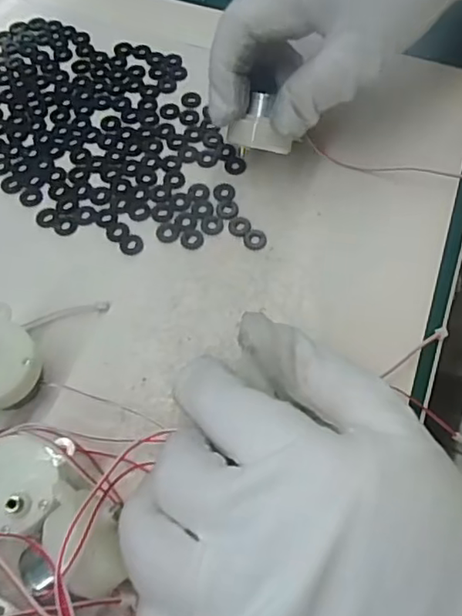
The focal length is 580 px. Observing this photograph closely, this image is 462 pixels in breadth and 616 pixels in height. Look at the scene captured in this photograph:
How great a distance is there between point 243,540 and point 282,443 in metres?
0.029

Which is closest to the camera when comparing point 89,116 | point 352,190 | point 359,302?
point 359,302

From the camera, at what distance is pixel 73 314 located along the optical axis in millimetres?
260

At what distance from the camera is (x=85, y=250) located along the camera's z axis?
275 mm

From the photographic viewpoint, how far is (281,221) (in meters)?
0.274

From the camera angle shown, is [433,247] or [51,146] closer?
[433,247]

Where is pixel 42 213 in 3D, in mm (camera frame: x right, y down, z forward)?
(-88, -47, 285)

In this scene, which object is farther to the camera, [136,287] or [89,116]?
[89,116]

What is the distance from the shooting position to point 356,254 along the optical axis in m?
0.264

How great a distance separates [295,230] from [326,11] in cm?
9.8

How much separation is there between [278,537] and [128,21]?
0.299 meters

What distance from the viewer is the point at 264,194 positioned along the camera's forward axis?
0.923ft

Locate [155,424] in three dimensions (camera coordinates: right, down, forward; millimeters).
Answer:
(-28, 45, 239)

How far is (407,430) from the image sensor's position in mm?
195

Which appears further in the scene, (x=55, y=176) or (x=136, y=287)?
(x=55, y=176)

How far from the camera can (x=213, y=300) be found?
26.2 centimetres

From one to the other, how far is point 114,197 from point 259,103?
0.084 m

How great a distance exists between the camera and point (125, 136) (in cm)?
30.3

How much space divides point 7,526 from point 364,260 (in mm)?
172

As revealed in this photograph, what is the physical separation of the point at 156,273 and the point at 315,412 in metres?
0.106

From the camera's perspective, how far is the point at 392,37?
24.6cm

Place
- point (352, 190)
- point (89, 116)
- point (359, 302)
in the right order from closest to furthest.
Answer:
point (359, 302), point (352, 190), point (89, 116)

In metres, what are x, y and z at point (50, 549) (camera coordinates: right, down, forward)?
(-0.056, 0.075, 0.198)
